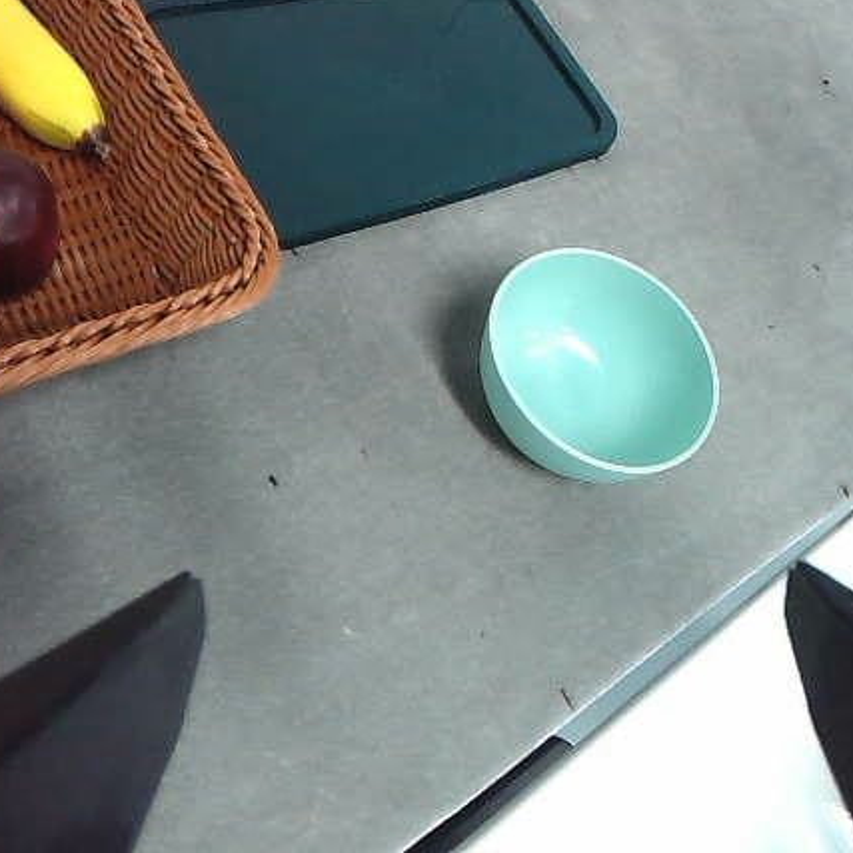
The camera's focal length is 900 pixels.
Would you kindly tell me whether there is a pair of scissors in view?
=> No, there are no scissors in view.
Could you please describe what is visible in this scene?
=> A mint-green bowl sits on a grey surface, near a flat dark teal board or tray. At the upper left, a brown woven basket holds a yellow banana and a dark red, rounded item that may be a fruit. Two dark gripper fingers reach in from the lower left and lower right.
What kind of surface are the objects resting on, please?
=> A flat grey tabletop or counter.
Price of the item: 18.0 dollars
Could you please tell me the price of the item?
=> The price of the item is 18.0 dollars.
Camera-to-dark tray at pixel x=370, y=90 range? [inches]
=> 20.5 in
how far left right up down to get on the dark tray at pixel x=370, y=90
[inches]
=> 2.9 in to the left, 1.6 in up
